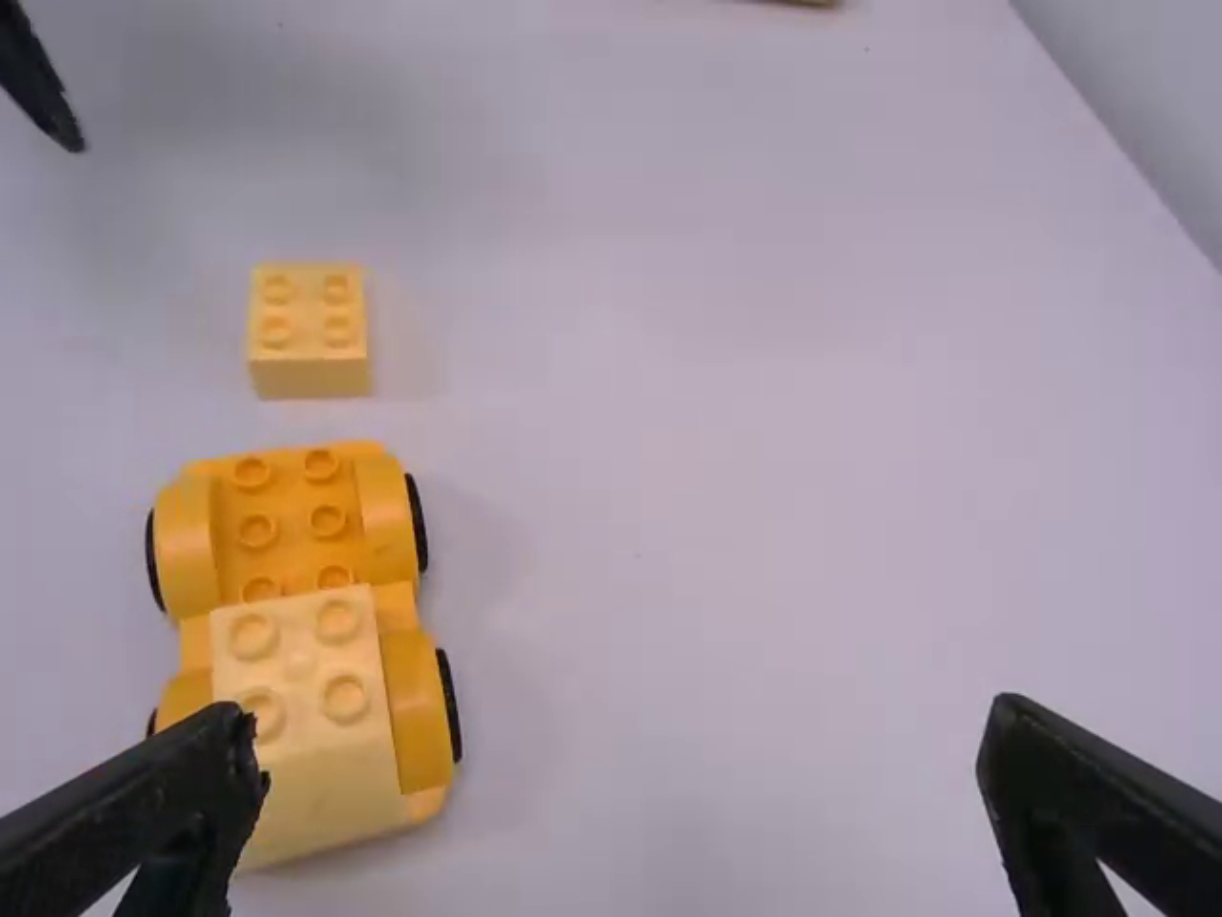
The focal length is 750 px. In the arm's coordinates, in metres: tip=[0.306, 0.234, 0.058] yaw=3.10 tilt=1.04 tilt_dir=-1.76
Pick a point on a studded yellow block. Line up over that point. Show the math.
Studded yellow block: pixel (308, 335)
Going straight down, the gripper lands at: (521, 837)
Offset right in the picture ≈ -0.070 m
Offset up in the picture ≈ 0.125 m
Picture right, in the arm's axes = (cos(yaw), sin(yaw)) = (cos(3.10), sin(3.10)) = (-0.999, 0.042)
Picture up, in the arm's axes = (-sin(yaw), cos(yaw)) = (-0.042, -0.999)
Move = offset right * picture right + offset up * picture up = -0.070 * (-0.999, 0.042) + 0.125 * (-0.042, -0.999) = (0.065, -0.128) m
New position = tip + move = (0.306, 0.234) + (0.065, -0.128) = (0.371, 0.106) m
Distance to move = sqrt(0.065^2 + (-0.128)^2) = 0.144 m
Lined up to begin with (within 0.02 m)? 0.144 >= 0.02, so no
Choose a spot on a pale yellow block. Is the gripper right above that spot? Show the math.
Pale yellow block: pixel (298, 660)
Going straight down, the gripper lands at: (521, 837)
Offset right in the picture ≈ -0.051 m
Offset up in the picture ≈ 0.027 m
Picture right, in the arm's axes = (cos(yaw), sin(yaw)) = (cos(3.10), sin(3.10)) = (-0.999, 0.042)
Picture up, in the arm's axes = (-sin(yaw), cos(yaw)) = (-0.042, -0.999)
Move = offset right * picture right + offset up * picture up = -0.051 * (-0.999, 0.042) + 0.027 * (-0.042, -0.999) = (0.050, -0.029) m
New position = tip + move = (0.306, 0.234) + (0.050, -0.029) = (0.356, 0.205) m
Distance to move = sqrt(0.050^2 + (-0.029)^2) = 0.058 m
Lined up (within 0.02 m)? 0.058 >= 0.02, so no
